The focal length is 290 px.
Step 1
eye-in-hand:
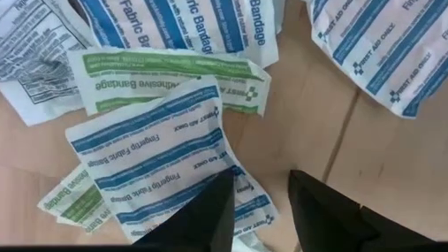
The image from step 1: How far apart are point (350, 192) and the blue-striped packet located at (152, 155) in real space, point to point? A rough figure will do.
about 7 centimeters

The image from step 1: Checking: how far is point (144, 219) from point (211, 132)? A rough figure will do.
about 4 centimeters

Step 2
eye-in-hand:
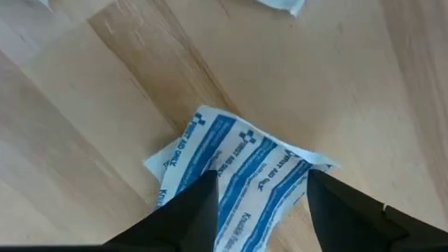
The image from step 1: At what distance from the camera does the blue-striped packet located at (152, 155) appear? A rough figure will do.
about 9 centimeters

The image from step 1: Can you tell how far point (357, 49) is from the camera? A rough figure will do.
about 9 centimeters

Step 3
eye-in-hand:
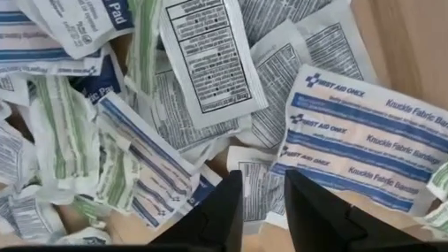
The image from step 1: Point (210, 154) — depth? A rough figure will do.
about 9 centimeters

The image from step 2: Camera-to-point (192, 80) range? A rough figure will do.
about 10 centimeters

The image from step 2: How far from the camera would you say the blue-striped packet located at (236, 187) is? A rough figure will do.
about 11 centimeters

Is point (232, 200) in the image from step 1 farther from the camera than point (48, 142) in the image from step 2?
nope

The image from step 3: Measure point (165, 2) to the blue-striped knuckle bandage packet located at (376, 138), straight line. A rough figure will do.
about 10 centimeters

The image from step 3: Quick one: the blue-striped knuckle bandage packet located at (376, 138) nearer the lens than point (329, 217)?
nope

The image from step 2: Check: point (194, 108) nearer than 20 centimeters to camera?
yep

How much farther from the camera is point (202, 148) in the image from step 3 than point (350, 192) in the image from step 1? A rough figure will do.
3 centimeters

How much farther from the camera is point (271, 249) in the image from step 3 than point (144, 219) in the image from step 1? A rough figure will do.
6 centimeters

